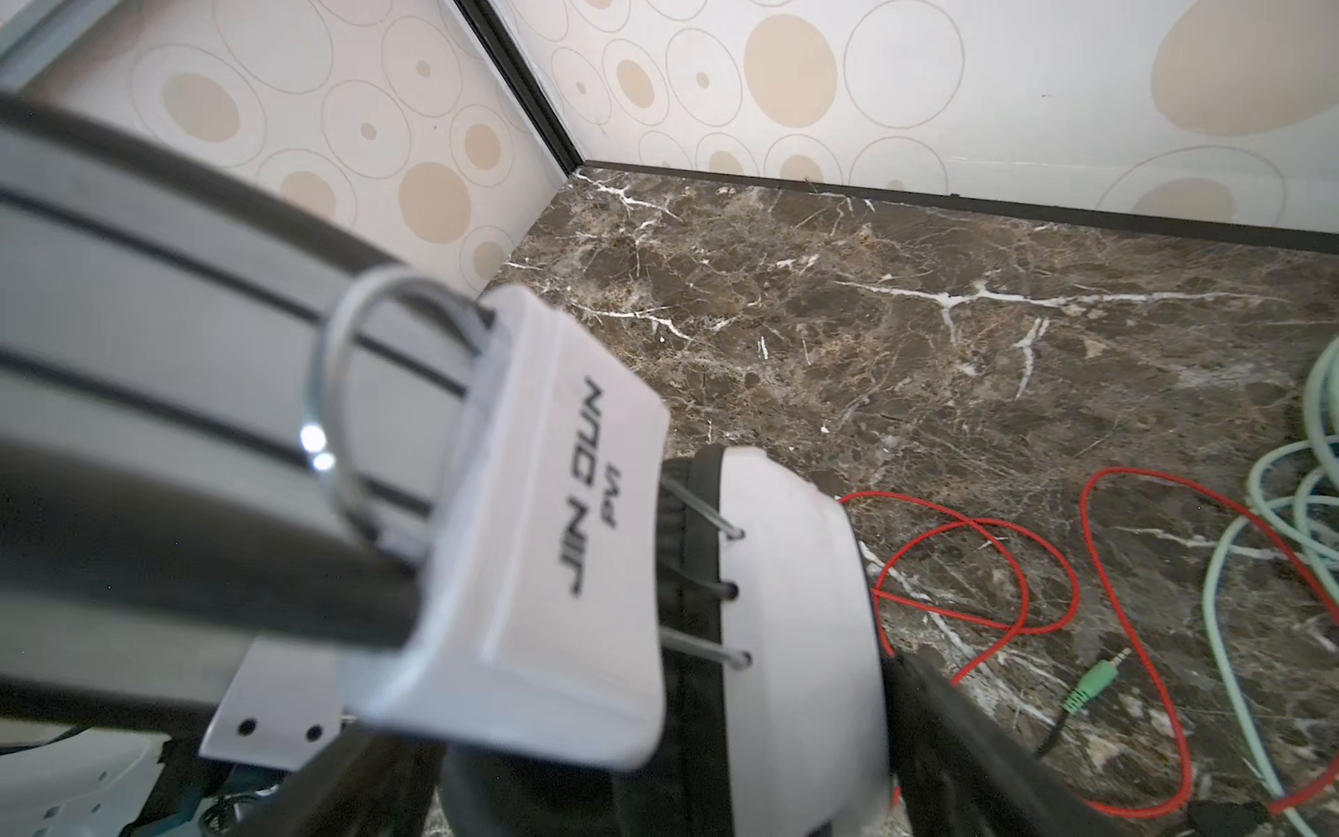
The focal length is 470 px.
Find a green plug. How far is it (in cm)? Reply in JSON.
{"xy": [1104, 672], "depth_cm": 26.0}
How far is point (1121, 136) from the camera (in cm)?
36.3
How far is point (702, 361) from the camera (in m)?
0.484
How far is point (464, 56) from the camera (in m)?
0.665
